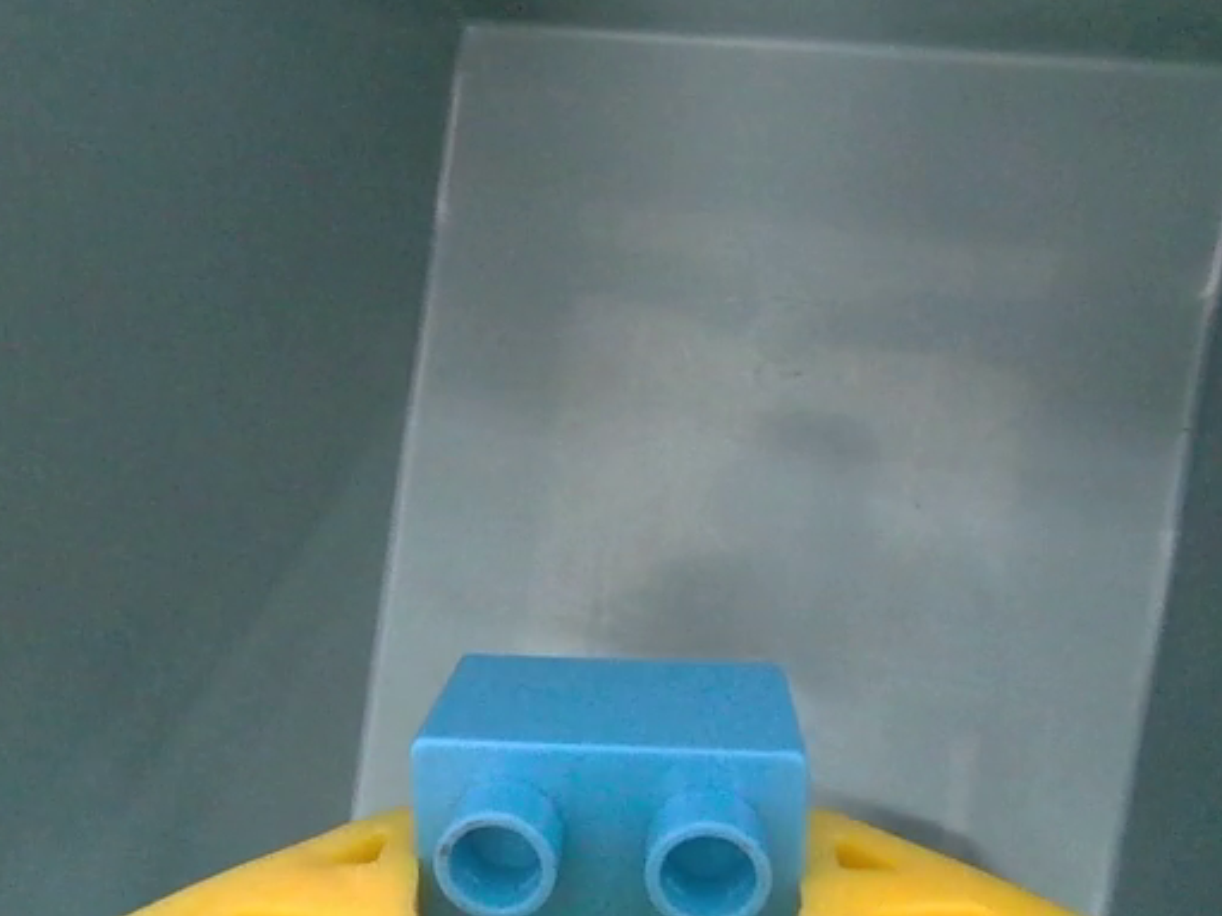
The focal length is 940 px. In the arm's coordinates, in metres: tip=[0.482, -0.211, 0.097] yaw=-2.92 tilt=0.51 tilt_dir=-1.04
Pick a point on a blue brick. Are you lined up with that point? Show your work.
Blue brick: at (606, 754)
Where the gripper would land: (605, 868)
Offset right in the picture: about 0.005 m
Offset up in the picture: about 0.016 m
Picture right, in the arm's axes = (cos(yaw), sin(yaw)) = (cos(-2.92), sin(-2.92)) = (-0.976, -0.220)
Picture up, in the arm's axes = (-sin(yaw), cos(yaw)) = (0.220, -0.976)
Move = offset right * picture right + offset up * picture up = 0.005 * (-0.976, -0.220) + 0.016 * (0.220, -0.976) = (-0.001, -0.017) m
New position = tip + move = (0.482, -0.211) + (-0.001, -0.017) = (0.481, -0.228) m
Distance to move = sqrt((-0.001)^2 + (-0.017)^2) = 0.017 m
Lined up (within 0.02 m)? 0.017 < 0.02, so yes
